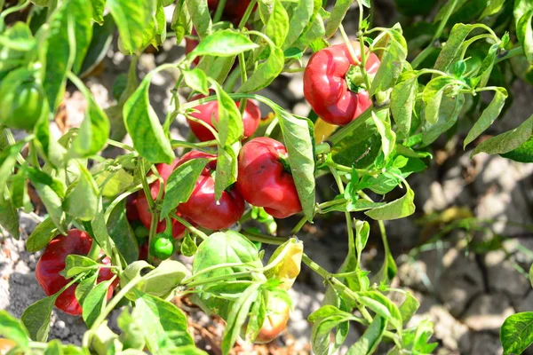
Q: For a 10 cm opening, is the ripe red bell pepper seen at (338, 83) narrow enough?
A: Yes.
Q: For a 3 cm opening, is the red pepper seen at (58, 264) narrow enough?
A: No.
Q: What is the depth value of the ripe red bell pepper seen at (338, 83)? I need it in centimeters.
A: Around 90.6 cm.
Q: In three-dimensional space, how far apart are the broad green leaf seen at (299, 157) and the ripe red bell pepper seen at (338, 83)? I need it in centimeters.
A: About 10.2 cm, straight-line.
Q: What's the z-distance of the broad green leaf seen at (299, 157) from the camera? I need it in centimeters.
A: The depth is 84.0 cm.
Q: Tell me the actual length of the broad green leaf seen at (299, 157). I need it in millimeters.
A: close to 94 mm
